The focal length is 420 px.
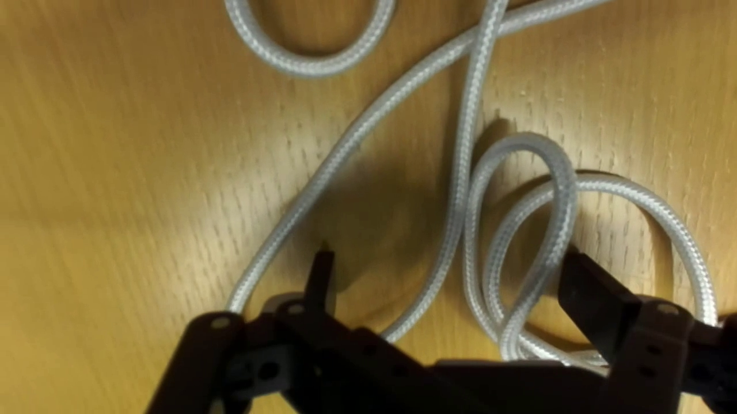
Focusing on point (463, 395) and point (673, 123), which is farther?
point (673, 123)

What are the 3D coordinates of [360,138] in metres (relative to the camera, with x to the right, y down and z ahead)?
(-0.004, -0.024, 0.142)

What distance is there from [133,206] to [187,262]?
0.03 metres

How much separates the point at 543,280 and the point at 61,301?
18.2 centimetres

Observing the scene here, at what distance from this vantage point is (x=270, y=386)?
4.50 inches

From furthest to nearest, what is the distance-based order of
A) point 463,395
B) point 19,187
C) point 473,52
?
point 19,187, point 473,52, point 463,395

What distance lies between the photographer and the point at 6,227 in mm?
159

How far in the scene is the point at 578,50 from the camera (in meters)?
0.13

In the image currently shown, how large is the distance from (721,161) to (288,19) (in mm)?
152

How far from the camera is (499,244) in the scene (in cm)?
15.1

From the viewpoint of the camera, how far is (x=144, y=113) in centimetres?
14.4

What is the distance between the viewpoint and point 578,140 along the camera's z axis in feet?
0.47

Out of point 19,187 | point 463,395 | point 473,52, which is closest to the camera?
point 463,395

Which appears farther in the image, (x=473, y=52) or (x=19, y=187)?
(x=19, y=187)

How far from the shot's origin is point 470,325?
16.8cm

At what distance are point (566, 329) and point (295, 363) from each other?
0.11 metres

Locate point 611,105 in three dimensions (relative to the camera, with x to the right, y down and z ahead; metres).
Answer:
(0.079, -0.034, 0.139)

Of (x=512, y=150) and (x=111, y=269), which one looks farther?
(x=111, y=269)

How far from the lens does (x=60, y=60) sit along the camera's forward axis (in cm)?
13.9

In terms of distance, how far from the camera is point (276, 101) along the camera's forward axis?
0.14 meters

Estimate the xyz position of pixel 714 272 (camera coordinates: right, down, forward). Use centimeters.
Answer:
(12.8, 2.4, 15.7)

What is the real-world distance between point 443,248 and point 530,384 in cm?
6.7

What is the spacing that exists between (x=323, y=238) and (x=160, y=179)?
0.06 metres
